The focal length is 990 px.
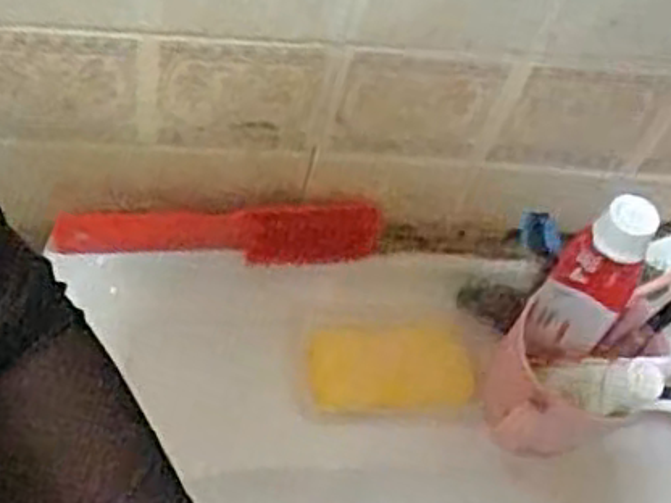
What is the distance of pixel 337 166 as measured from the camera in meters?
0.602

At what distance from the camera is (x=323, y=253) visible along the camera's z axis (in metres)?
0.660

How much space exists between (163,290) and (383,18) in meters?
0.228

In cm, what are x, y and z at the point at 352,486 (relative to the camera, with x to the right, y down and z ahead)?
(1.0, 14.8, 62.6)

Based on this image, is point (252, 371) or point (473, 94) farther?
point (252, 371)

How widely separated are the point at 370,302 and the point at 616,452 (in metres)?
0.180

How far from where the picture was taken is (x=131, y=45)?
506 millimetres

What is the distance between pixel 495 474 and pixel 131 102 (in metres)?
0.325

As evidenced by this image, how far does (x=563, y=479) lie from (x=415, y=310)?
0.463 ft

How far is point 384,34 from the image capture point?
512 millimetres

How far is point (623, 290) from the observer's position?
1.734 ft

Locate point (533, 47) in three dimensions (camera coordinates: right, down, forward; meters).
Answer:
(0.103, -0.107, 0.521)

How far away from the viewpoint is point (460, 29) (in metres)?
0.510

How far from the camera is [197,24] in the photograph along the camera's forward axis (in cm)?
49.4

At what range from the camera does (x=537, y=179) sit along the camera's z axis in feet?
2.074

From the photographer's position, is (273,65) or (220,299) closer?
(273,65)

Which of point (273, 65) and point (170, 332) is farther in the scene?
point (170, 332)

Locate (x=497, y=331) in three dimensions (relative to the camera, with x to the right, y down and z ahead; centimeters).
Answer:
(10.5, 5.2, 65.0)

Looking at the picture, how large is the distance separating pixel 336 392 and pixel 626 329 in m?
0.181

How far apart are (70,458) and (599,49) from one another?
13.66 inches

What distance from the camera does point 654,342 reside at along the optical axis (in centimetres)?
58.6
